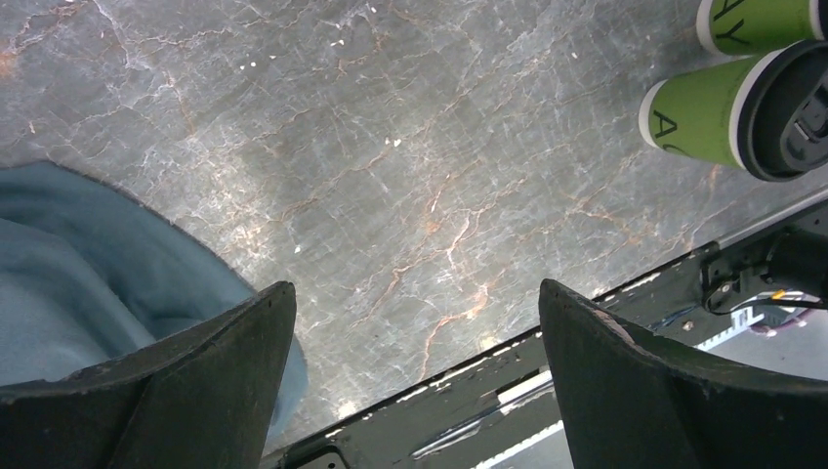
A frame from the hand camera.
**Question:** To move the blue cloth at pixel <70, 324> away from the middle of the image, do I slide it right or left?
A: left
B: right
**Answer:** A

**Question:** Would lifting the black lid at pixel <783, 122> straight up in the picture leave it on the left side of the image?
A: yes
B: no
**Answer:** B

